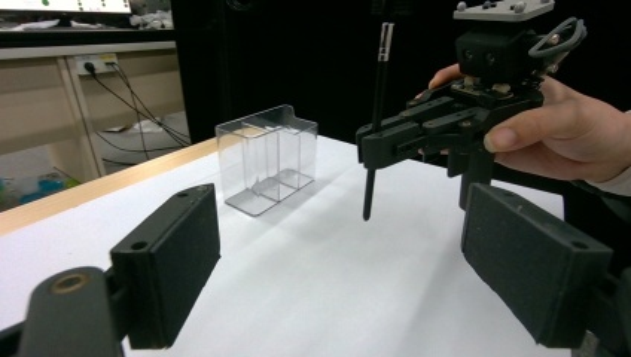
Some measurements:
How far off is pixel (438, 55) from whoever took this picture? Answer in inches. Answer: 33.8 inches.
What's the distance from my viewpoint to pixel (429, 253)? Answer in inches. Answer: It's about 13.4 inches away.
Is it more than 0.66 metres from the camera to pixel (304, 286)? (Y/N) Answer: N
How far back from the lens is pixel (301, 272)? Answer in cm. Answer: Somewhere near 30.6 centimetres.
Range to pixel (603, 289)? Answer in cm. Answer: Somewhere near 6.4 centimetres.
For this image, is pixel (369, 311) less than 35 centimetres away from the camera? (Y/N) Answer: Y
